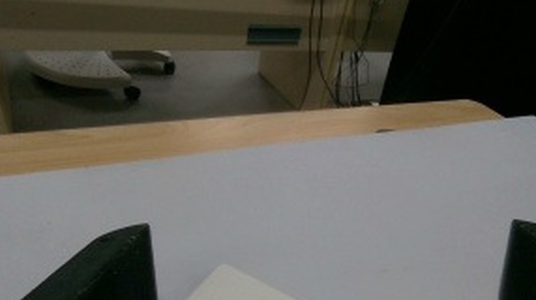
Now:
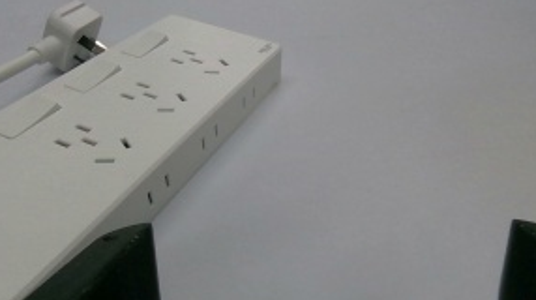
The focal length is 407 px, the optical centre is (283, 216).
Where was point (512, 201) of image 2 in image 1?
out of view
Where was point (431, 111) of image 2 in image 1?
out of view
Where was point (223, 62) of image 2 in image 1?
out of view
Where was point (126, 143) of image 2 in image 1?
out of view
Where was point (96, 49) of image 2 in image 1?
out of view
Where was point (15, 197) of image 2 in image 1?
out of view
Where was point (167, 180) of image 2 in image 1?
out of view
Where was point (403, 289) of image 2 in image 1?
out of view
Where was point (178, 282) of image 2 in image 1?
out of view
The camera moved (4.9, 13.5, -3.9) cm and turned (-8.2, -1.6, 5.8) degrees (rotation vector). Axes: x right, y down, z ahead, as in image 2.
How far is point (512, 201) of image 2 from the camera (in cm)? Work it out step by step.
Same point in image 1: out of view, so can't triangulate
Depth by eye ≈ 21.1 cm
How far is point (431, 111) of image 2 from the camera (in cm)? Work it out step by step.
Same point in image 1: out of view, so can't triangulate
Depth by eye ≈ 26.5 cm
